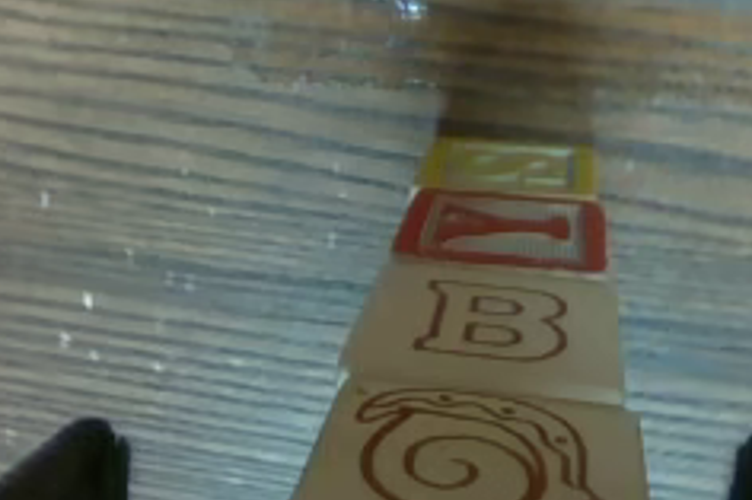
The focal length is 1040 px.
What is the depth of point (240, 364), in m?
0.212
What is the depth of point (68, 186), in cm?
20.7
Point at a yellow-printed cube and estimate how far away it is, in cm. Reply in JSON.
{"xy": [498, 167], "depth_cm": 18.2}
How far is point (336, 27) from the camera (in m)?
0.193
